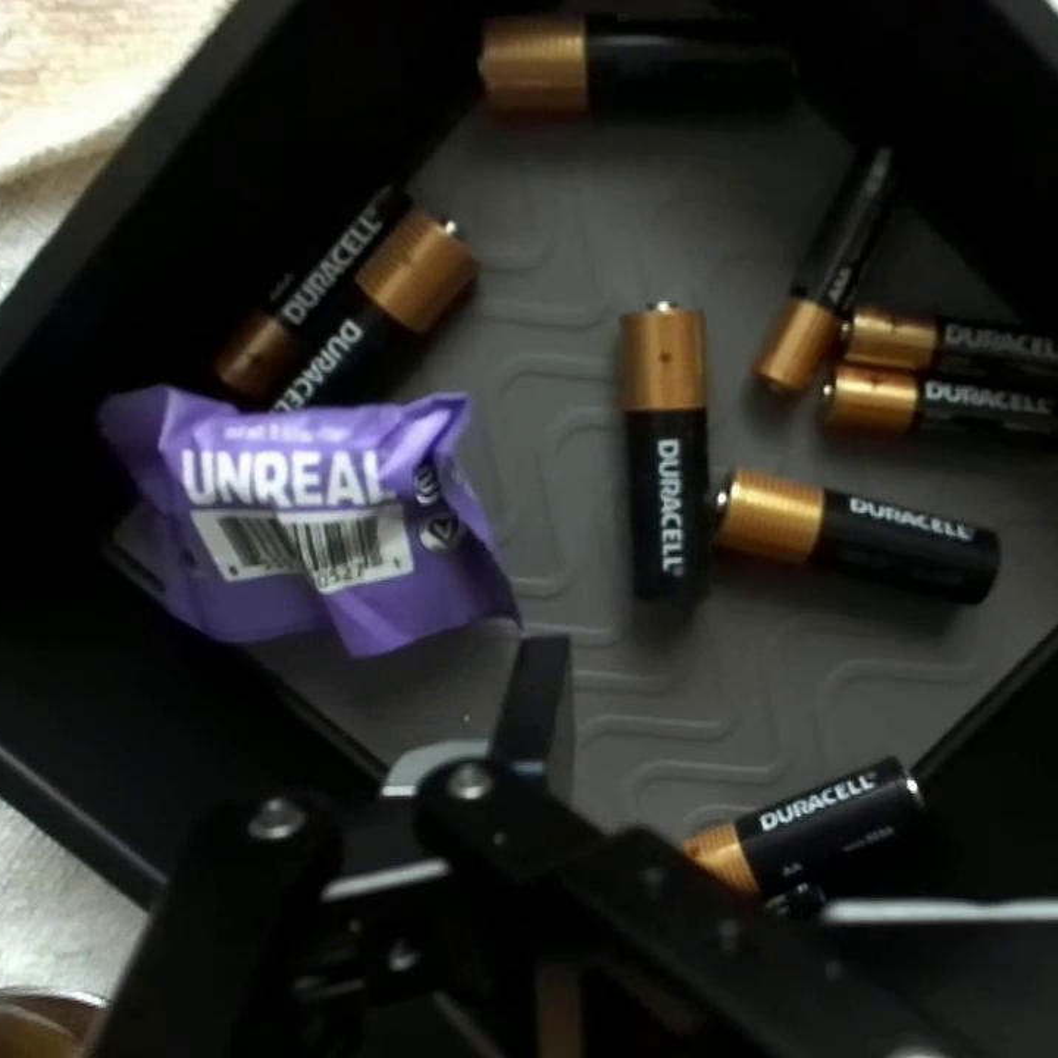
how big is the upright-looking battery located at (663,332) lengthwise
I need it in cm. Return JSON.
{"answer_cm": 4.9}
Any idea how wide the upright-looking battery located at (663,332) is? I need it in cm. Return JSON.
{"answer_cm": 1.3}
Next, the distance between the upright-looking battery located at (663,332) and the purple wrapper located at (316,526). I need it in cm. Return JSON.
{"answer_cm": 6.1}
How far away does the upright-looking battery located at (663,332) sit from the point where this was shot? I need it in cm. Return JSON.
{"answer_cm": 17.2}
